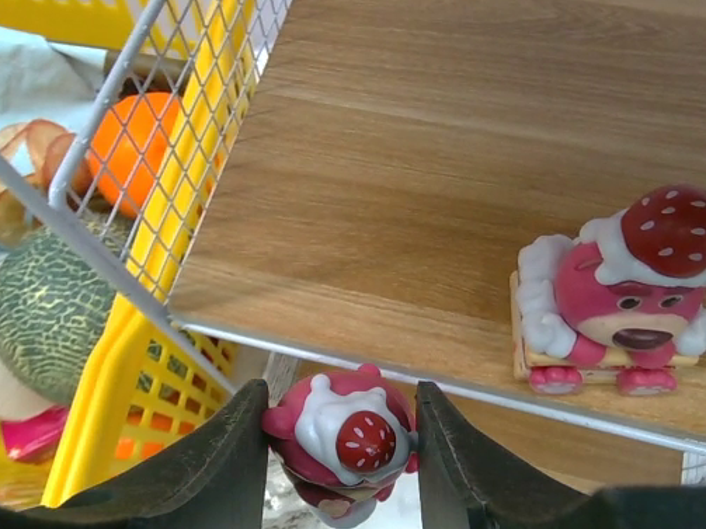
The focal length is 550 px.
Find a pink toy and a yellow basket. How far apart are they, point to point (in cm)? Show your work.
Pink toy: at (343, 441), depth: about 12.1 cm
Yellow basket: at (121, 423), depth: about 20.3 cm
Offset across the image: about 8.7 cm
Depth offset = 20.3 - 12.1 = 8.2 cm
Distance = sqrt(offset across the image^2 + depth offset^2) = sqrt(8.7^2 + 8.2^2) = 12.0 cm
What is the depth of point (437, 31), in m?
0.23
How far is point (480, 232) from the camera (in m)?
0.20
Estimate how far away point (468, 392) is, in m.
0.18
